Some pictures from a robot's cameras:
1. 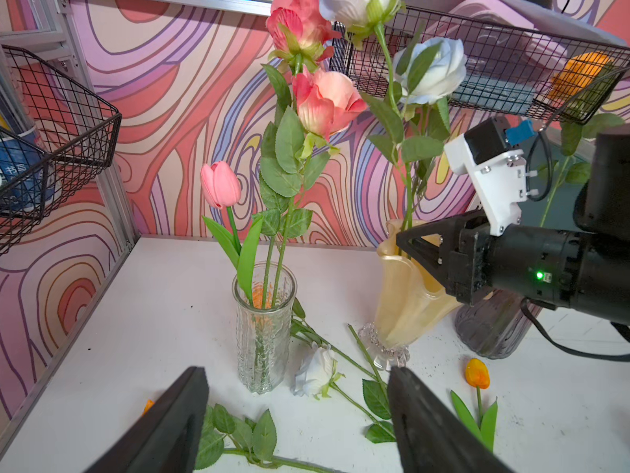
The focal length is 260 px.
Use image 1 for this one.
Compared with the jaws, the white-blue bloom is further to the right in the image.
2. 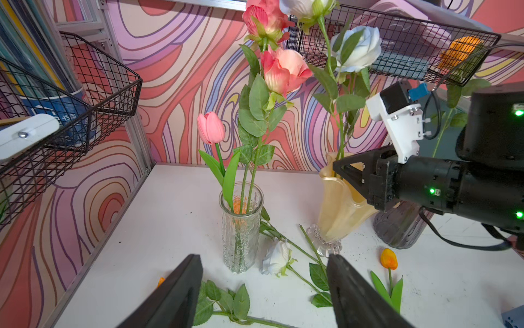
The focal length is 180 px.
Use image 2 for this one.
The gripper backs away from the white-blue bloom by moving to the left.
